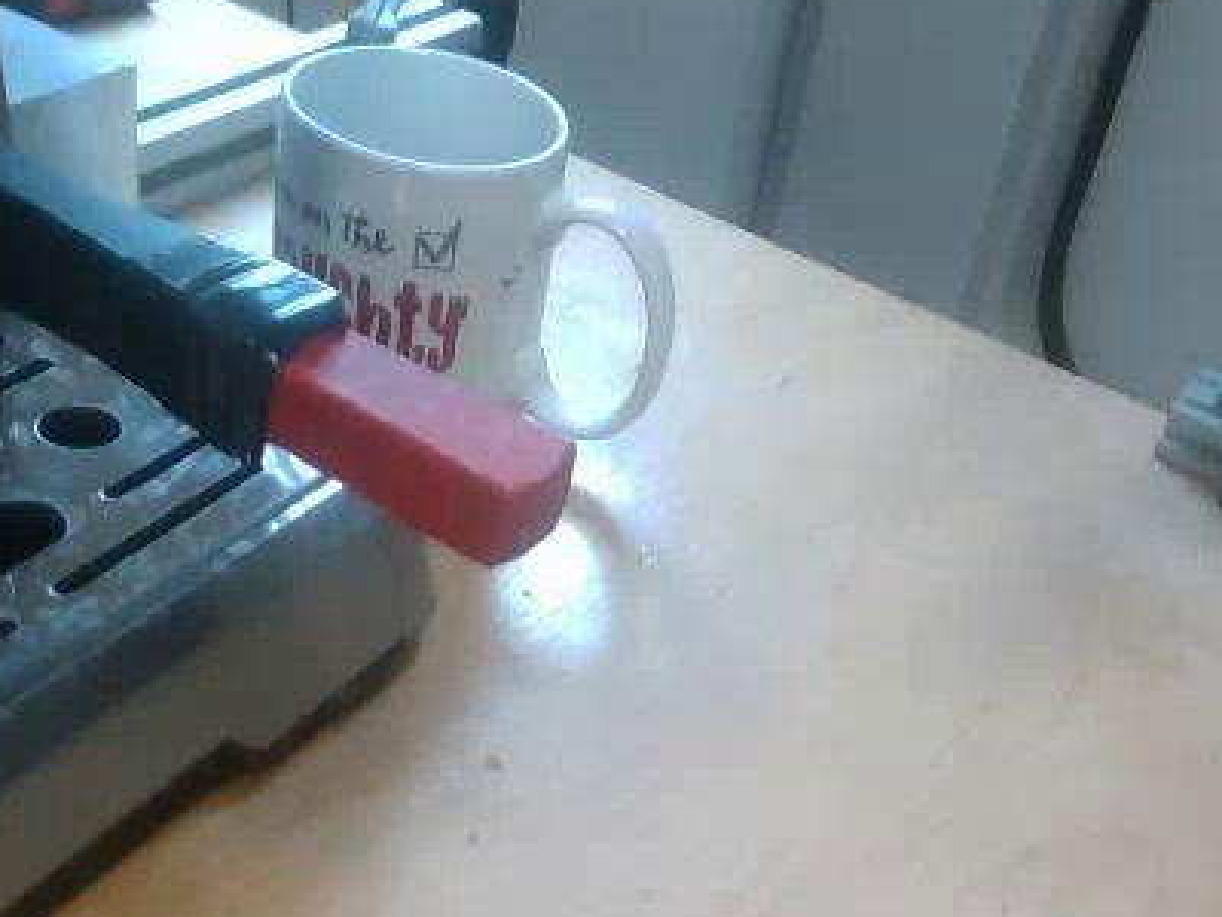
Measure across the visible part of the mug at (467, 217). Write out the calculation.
Real size ≈ 12.1 cm
Edge pixels: (278, 123), (674, 321)
Apparent size = sqrt((674 - 278)^2 + (321 - 123)^2) = 443 px
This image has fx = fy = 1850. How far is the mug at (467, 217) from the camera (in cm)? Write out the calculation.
Distance = focal length * real size / apparent size = 1850 * 12.1 / 443 = 50.5 cm
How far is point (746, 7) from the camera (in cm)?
139.0
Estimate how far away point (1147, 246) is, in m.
1.41
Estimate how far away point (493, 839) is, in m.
0.44
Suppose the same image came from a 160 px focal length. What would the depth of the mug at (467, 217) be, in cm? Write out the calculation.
Distance = focal length * real size / apparent size = 160 * 12.1 / 443 = 4.4 cm
